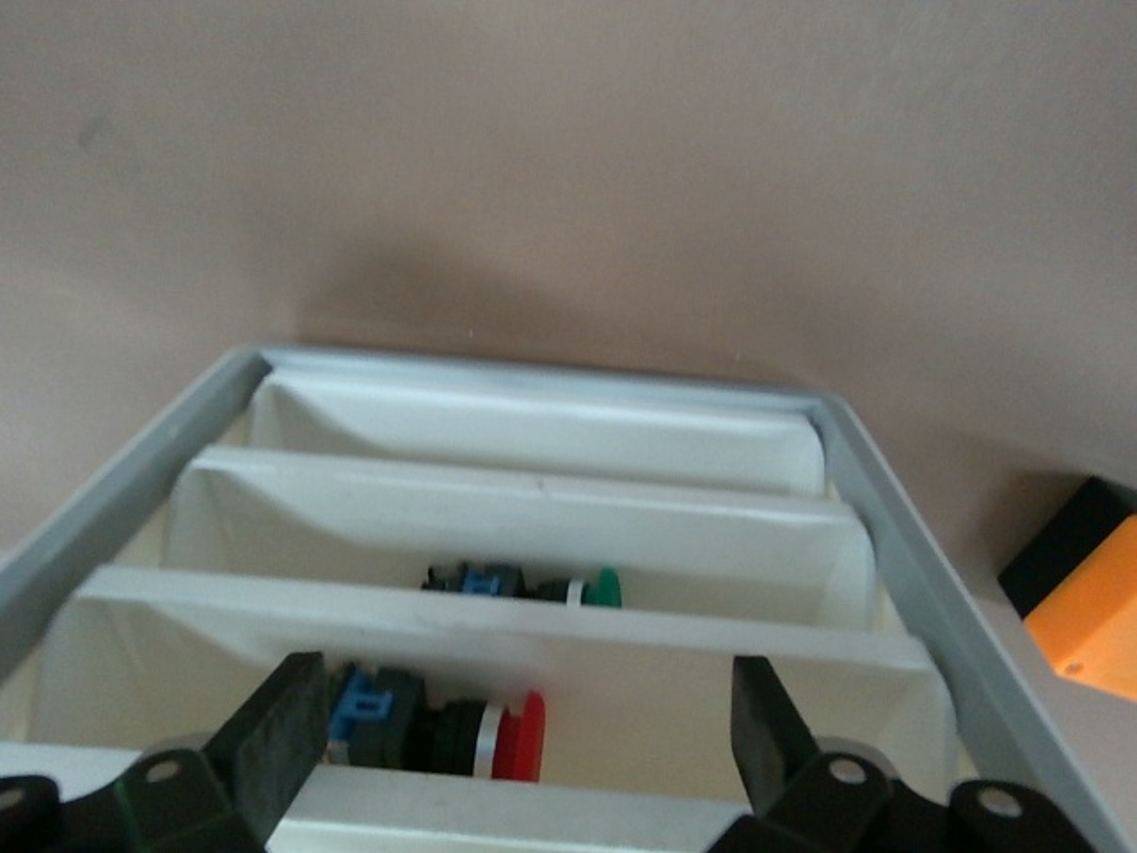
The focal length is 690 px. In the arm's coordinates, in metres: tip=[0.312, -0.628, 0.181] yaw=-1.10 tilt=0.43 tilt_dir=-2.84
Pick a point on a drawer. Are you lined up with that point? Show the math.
Drawer: pixel (533, 420)
Going straight down, the gripper lands at: (578, 382)
Error right in the picture: about -0.020 m
Error up in the picture: about -0.016 m
Picture right, in the arm's axes = (cos(yaw), sin(yaw)) = (cos(-1.10), sin(-1.10)) = (0.454, -0.891)
Picture up, in the arm's axes = (-sin(yaw), cos(yaw)) = (0.891, 0.454)
Move = error right * picture right + error up * picture up = -0.020 * (0.454, -0.891) + (-0.016) * (0.891, 0.454) = (-0.023, 0.011) m
Goal = tip + move = (0.312, -0.628) + (-0.023, 0.011) = (0.289, -0.617) m
Length of the move = sqrt((-0.023)^2 + 0.011^2) = 0.025 m
Lined up (within 0.02 m)? 0.025 >= 0.02, so no
